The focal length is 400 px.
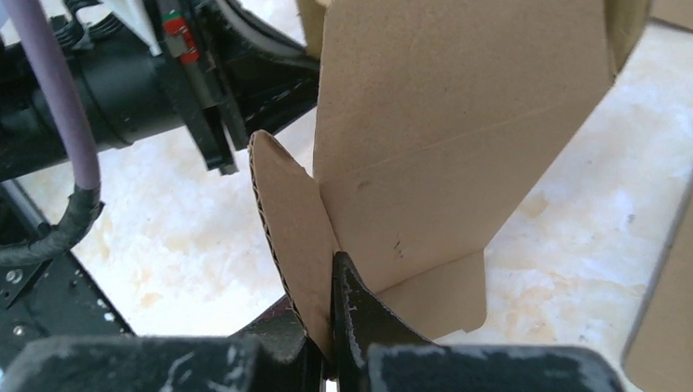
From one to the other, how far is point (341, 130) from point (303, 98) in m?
0.14

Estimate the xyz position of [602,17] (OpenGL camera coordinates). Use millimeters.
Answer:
(73, 51, -116)

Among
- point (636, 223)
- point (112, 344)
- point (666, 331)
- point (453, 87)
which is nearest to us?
point (112, 344)

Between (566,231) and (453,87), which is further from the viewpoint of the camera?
(566,231)

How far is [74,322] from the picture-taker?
0.36 meters

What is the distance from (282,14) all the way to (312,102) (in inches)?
7.38

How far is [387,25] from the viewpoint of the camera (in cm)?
10.5

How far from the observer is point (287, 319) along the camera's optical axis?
3.35 inches

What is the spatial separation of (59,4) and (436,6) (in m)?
0.60

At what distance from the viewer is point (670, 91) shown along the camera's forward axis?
10.68 inches

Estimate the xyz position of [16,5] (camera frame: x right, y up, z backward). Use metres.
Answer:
(-0.090, 0.052, -0.109)

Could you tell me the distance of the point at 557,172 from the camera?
0.914 feet

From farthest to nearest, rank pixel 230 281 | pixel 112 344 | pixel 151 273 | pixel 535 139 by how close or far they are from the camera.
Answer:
1. pixel 151 273
2. pixel 230 281
3. pixel 535 139
4. pixel 112 344

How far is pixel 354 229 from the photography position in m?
0.16

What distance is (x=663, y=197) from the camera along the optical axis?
255 mm

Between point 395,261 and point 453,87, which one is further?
point 395,261

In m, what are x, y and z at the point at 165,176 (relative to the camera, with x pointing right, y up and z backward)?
(-0.173, 0.019, -0.383)

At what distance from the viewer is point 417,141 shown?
13.1cm

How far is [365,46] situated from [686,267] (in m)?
0.25

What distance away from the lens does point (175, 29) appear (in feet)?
0.52

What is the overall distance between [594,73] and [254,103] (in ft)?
0.55

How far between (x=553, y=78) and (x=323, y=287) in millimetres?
95

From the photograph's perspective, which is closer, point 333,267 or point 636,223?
point 333,267
